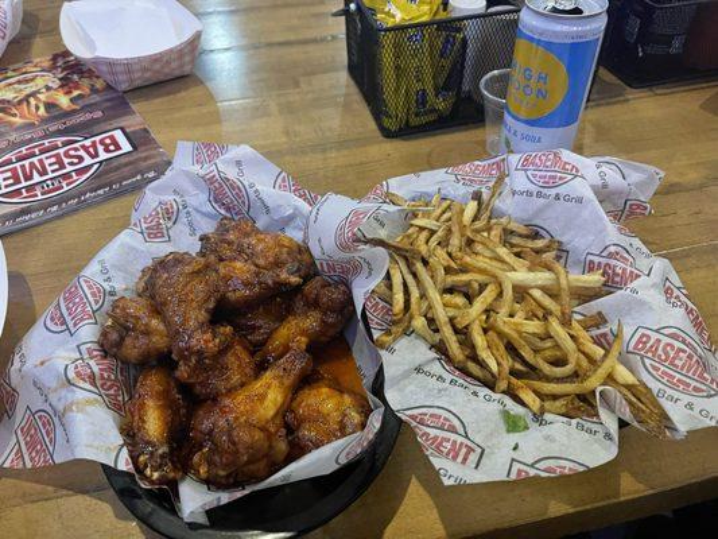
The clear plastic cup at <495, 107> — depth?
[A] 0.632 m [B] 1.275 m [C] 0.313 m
A
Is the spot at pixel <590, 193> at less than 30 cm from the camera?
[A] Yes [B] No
B
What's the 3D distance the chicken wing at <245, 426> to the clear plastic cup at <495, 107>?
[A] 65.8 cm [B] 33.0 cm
B
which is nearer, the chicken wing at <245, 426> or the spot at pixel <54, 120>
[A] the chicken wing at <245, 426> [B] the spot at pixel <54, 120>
A
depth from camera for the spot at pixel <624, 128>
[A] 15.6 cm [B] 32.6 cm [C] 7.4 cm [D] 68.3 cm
D
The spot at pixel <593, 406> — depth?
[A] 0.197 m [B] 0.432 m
B
